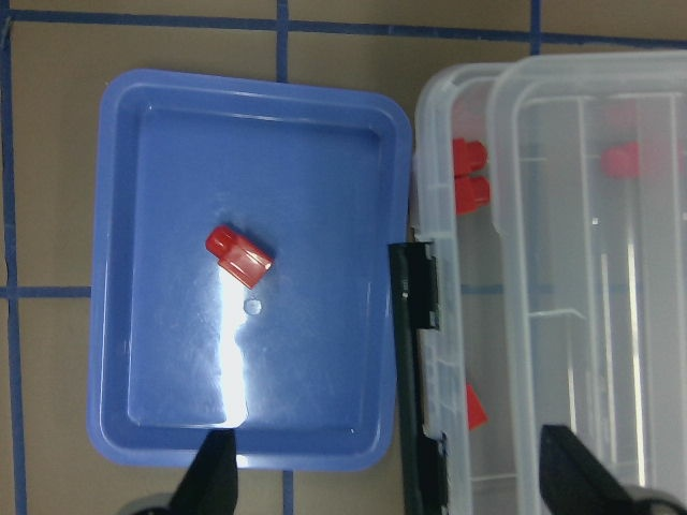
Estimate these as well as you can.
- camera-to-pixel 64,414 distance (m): 0.445
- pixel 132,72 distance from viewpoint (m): 0.409
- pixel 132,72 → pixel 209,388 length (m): 0.281
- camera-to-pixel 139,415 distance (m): 0.451
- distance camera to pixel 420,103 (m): 0.302
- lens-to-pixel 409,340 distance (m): 0.294
